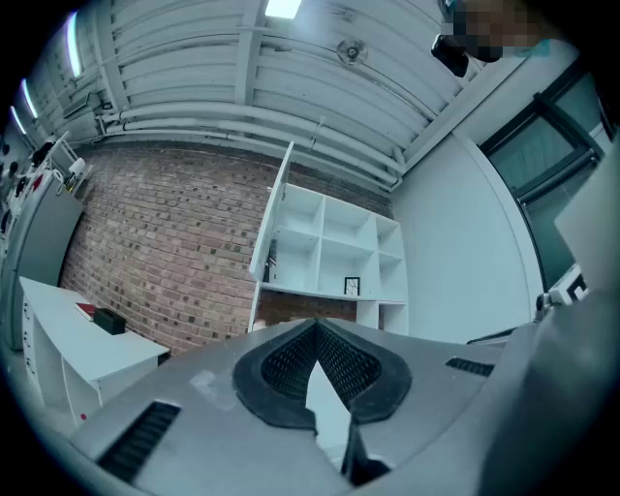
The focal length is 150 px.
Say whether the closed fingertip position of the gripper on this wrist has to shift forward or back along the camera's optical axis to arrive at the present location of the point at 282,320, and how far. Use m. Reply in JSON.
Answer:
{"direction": "forward", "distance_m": 0.767}

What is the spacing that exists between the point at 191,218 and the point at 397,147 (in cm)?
214.5

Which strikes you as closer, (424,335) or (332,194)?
(424,335)

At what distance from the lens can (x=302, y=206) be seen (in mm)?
1036

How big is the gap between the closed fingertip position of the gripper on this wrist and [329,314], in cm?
98.0

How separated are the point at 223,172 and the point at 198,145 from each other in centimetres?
54.6

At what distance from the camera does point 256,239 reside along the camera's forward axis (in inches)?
39.24

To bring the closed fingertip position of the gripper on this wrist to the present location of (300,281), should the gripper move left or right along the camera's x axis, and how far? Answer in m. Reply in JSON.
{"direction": "left", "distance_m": 0.086}

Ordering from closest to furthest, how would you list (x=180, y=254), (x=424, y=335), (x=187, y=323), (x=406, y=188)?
(x=187, y=323)
(x=180, y=254)
(x=424, y=335)
(x=406, y=188)

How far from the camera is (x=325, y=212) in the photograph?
3.552 feet

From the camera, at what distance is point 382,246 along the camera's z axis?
1.228 m

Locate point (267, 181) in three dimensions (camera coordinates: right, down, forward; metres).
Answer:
(-0.395, -0.586, 1.192)

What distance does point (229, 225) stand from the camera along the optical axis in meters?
0.962

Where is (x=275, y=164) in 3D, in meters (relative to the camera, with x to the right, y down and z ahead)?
(-0.364, -0.823, 1.295)

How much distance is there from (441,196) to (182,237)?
6.925 feet

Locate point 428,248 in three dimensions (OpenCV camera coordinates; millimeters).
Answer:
(1017, 4, 1091)

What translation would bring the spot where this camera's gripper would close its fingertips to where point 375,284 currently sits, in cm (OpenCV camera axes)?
(38.2, 17.3, 74.8)

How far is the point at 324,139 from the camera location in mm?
1177

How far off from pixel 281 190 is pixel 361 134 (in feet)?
4.440

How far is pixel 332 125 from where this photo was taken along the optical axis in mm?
1252

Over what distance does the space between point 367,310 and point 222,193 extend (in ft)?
4.495

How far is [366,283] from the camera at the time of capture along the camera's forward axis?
93.6cm

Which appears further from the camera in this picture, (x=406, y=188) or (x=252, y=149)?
(x=406, y=188)

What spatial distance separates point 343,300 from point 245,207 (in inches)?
40.51

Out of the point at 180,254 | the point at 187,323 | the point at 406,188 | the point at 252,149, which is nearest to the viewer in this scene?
the point at 187,323

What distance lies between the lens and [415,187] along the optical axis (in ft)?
4.395

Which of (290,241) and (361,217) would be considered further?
(361,217)
